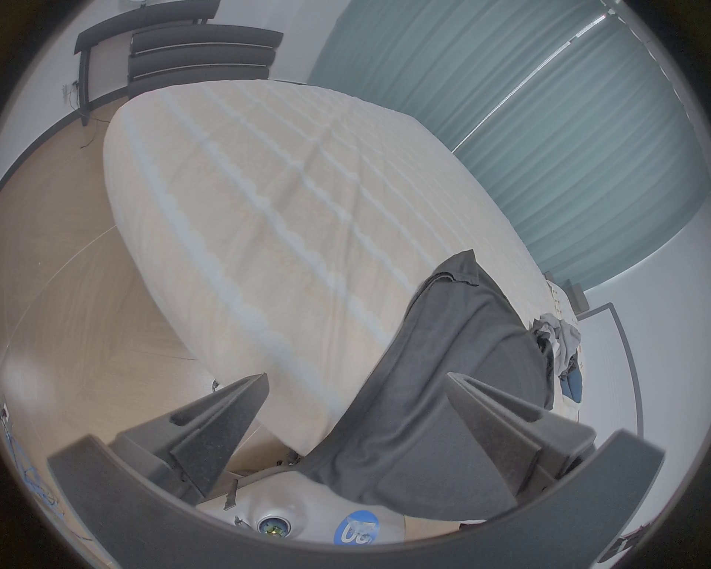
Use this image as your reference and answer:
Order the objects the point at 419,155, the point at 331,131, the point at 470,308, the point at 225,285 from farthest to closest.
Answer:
the point at 419,155 > the point at 331,131 > the point at 470,308 > the point at 225,285

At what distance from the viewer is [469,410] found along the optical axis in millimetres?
64

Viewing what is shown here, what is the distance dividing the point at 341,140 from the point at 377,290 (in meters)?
0.29

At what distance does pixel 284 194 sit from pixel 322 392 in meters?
0.19

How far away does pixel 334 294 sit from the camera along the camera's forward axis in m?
0.17

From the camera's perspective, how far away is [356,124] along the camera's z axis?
38.8 cm

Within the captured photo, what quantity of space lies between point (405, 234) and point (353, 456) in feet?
0.87

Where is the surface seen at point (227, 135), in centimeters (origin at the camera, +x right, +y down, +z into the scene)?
(-16.3, -19.2, 18.0)

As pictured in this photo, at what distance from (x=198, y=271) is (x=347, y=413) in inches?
6.33

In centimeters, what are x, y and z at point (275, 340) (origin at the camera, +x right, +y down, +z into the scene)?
(-5.9, 4.2, 13.5)

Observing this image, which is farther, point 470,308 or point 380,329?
point 470,308

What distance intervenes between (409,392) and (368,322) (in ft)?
0.25

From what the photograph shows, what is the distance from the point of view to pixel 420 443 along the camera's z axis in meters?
0.14

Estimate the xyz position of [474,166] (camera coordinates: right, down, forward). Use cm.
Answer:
(93.1, -90.8, 119.3)

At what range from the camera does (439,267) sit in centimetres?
27.0

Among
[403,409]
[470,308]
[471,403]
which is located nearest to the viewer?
[471,403]

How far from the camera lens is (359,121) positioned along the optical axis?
0.41 meters

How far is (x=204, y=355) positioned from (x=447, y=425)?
24.0 cm

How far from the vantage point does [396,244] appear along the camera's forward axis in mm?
248

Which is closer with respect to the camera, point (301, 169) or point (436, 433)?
point (436, 433)

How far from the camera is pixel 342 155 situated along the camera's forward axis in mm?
280

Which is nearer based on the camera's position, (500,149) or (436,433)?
(436,433)

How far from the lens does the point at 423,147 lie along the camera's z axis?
0.60 meters
